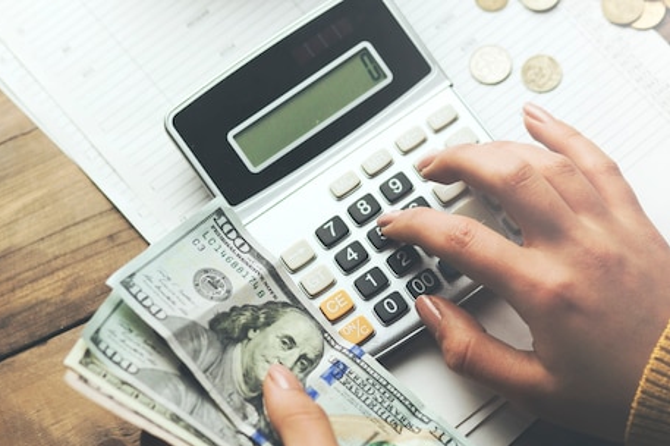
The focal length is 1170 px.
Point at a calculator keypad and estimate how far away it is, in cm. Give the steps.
Position in the image: (354, 236)
Edge pixels: (324, 316), (456, 99)
Size in pixels = √((456 - 324)² + (316 - 99)²) = 254 px
True size ≈ 10.0 cm
Depth = focal length · true size / size in pixels = 1170 · 10.0 / 254 = 46.1 cm
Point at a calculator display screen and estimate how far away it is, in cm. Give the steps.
Position in the image: (310, 107)
Edge pixels: (241, 153), (380, 59)
Size in pixels = √((380 - 241)² + (153 - 59)²) = 168 px
True size ≈ 6.7 cm
Depth = focal length · true size / size in pixels = 1170 · 6.7 / 168 = 46.7 cm
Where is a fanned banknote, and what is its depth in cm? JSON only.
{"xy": [226, 363], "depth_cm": 43.8}
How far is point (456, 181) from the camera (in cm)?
46.1
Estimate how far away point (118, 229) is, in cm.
47.7
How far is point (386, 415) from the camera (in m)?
0.45
